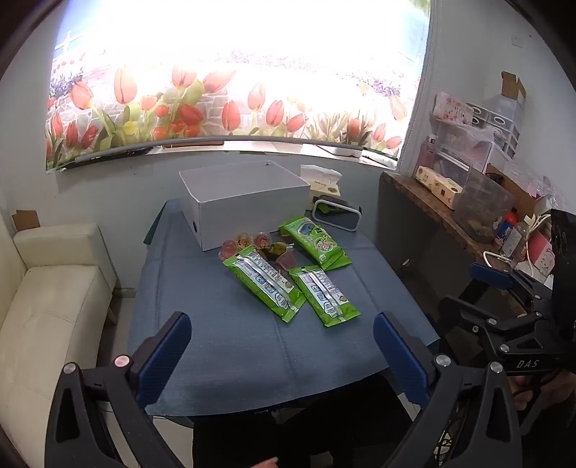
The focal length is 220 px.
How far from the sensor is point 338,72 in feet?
1.856

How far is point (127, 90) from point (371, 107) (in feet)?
2.836

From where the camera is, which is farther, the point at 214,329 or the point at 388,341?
the point at 214,329

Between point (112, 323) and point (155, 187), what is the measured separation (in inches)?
27.66

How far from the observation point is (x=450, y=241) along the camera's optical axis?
3.683ft

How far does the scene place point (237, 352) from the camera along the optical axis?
0.984 ft

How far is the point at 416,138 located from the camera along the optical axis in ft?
2.548

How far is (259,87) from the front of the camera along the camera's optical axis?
1.803 ft

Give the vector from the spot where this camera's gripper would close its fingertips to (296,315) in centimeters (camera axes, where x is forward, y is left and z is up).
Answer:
(24.3, -2.0, -8.0)

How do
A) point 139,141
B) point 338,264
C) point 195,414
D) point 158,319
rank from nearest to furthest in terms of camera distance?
point 195,414 < point 158,319 < point 338,264 < point 139,141

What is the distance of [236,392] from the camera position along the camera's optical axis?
0.252m

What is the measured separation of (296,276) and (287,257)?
43mm

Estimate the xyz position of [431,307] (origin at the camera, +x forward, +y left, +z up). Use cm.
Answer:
(122.8, -99.5, -39.3)

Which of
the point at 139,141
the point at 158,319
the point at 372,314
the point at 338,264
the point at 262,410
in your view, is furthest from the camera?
the point at 139,141

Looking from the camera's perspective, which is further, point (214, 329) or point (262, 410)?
point (214, 329)

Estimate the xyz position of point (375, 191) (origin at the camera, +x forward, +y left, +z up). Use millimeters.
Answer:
(921, -412, 263)

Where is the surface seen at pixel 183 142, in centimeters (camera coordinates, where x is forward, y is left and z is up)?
(58.5, 31.7, 33.6)

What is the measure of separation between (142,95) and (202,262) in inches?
21.71

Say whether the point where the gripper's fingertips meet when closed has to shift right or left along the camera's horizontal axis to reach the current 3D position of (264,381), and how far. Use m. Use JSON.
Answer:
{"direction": "left", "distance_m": 0.029}

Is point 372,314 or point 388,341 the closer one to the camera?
point 388,341

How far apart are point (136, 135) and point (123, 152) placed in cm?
8.7

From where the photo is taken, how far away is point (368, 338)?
0.350 m

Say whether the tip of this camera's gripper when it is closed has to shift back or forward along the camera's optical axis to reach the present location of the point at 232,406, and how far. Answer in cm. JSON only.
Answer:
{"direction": "forward", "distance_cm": 10.4}

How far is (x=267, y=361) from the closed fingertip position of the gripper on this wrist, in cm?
21.4

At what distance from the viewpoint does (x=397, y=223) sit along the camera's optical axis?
3.566 feet

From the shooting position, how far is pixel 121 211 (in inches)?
26.89

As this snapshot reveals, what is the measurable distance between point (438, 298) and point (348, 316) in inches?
50.17
